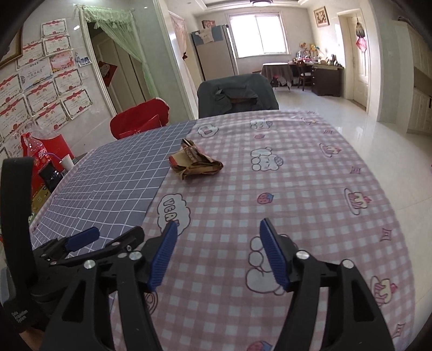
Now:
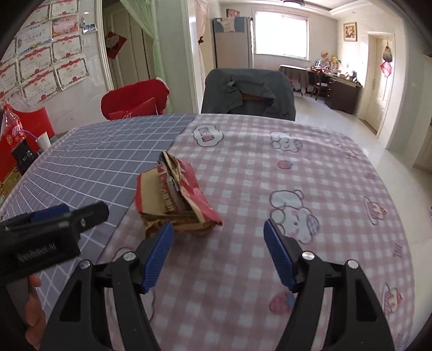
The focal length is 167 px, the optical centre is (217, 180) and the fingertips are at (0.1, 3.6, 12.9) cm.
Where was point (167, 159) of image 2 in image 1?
[186, 142]
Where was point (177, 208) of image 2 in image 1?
[197, 160]
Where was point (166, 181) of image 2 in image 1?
[189, 149]
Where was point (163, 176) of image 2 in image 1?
[187, 148]
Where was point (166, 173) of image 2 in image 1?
[188, 146]
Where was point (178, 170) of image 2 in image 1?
[194, 145]
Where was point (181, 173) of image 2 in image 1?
[196, 147]
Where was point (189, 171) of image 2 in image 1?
[200, 149]
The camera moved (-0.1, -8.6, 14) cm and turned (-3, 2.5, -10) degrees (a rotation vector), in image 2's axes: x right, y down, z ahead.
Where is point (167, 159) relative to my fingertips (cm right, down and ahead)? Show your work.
Match in image 1: (186, 142)
Lens distortion: too large to triangulate
Depth ~ 19.7 cm
Right of the camera ~ -6.2 cm
Down from the camera ~ -2.6 cm
Offset = (right, down, depth) - fingertips = (-6.2, -2.6, 19.7) - (0.1, 3.6, 12.9) = (-6.3, -6.2, 6.8) cm
Between the fingers? no
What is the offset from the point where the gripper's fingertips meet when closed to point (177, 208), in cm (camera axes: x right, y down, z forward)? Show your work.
Match in image 1: (197, 160)
Lens distortion: small
Corrected for the turn = (197, 160) rotated by (3, -2.5, 10) degrees = (194, 147)
Disparity in y = 147 - 208 = -61 px
Pixels from centre = 147 - 180 = -33 px
Depth = (focal length * move down - pixels from centre * move ahead) / disparity = (167 * (-8.6) - (-33) * 14) / (-61) = (-1436.2 - (-462)) / (-61) = -974.2 / (-61) = 16.0 cm
Right of the camera ~ -4.0 cm
Down from the camera ~ 2.7 cm
Offset = (right, down, depth) - fingertips = (-4.0, 2.7, 16.0) - (0.1, 3.6, 12.9) = (-4.1, -0.9, 3.1) cm
Between the fingers? no
